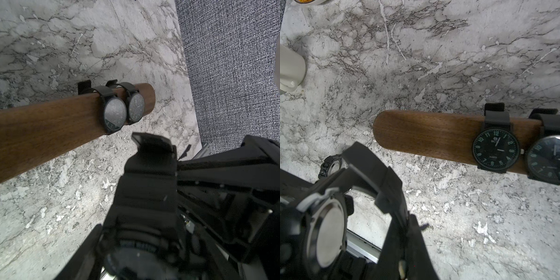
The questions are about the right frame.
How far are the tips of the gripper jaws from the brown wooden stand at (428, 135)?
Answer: 0.104 m
